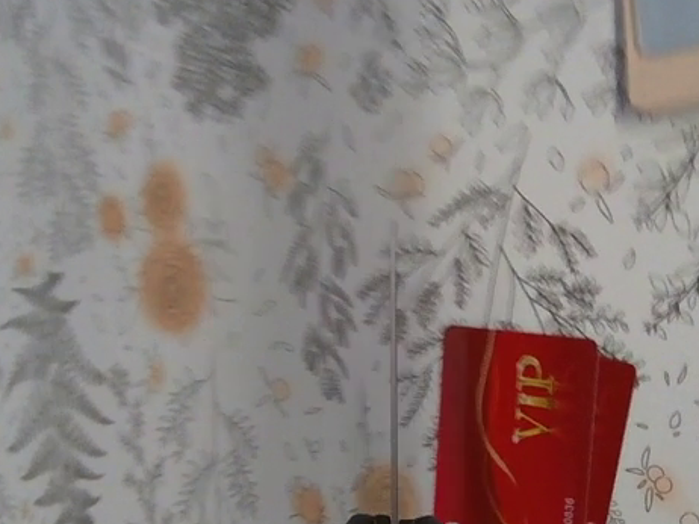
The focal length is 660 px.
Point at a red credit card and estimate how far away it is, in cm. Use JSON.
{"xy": [536, 396], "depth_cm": 21.5}
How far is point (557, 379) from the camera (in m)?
0.212
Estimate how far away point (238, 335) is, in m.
0.285
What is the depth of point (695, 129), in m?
0.189
